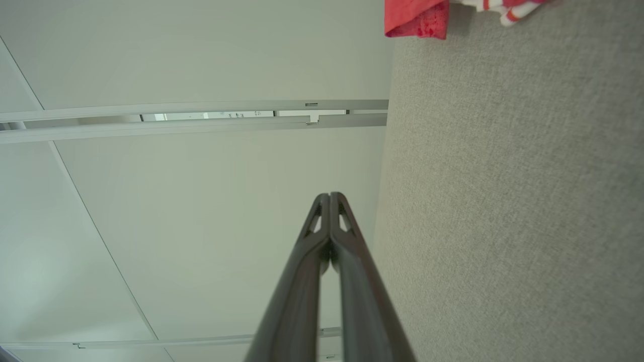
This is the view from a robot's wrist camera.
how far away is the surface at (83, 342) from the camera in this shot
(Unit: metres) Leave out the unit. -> 1.059
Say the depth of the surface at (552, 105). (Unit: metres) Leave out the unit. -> 0.127
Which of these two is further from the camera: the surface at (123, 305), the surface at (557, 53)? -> surface at (123, 305)
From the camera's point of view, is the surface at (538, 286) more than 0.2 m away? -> No
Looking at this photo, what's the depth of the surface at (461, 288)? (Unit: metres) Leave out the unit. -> 0.208
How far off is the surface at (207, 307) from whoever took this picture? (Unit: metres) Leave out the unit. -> 1.023
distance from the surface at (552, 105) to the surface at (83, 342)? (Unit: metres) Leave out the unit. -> 1.709
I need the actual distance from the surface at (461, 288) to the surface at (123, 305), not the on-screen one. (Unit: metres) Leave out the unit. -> 1.263
